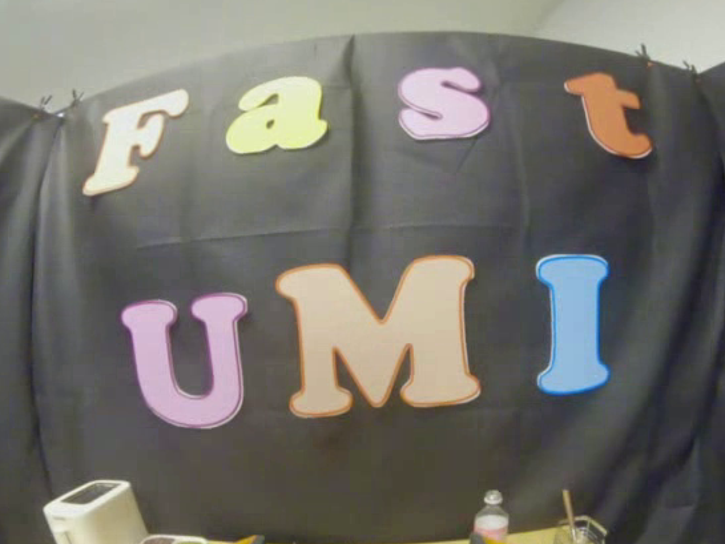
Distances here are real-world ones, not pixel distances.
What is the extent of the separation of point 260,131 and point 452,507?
1.051 metres

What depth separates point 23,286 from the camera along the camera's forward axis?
792mm

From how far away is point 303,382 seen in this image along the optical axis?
80.4cm

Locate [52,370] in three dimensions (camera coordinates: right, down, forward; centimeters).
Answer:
(-71.0, 20.5, 76.5)

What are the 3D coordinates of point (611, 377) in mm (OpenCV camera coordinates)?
(548, 234, 797)

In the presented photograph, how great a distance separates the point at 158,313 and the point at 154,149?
0.446m

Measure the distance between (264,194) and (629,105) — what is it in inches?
40.65

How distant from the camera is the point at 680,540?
0.629m

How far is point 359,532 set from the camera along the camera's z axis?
728 millimetres

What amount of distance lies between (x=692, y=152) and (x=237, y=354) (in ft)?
4.450

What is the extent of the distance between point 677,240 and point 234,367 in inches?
43.00

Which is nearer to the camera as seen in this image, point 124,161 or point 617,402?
point 617,402

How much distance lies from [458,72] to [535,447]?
3.441 ft

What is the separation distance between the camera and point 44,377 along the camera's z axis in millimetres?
759

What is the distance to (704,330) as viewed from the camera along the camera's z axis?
808mm

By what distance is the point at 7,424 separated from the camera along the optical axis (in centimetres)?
70.5

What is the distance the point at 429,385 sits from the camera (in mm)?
795

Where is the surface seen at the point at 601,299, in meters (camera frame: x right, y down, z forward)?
(0.524, 0.045, 0.836)

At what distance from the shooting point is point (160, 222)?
34.41 inches

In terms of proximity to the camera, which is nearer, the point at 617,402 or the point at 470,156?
the point at 617,402
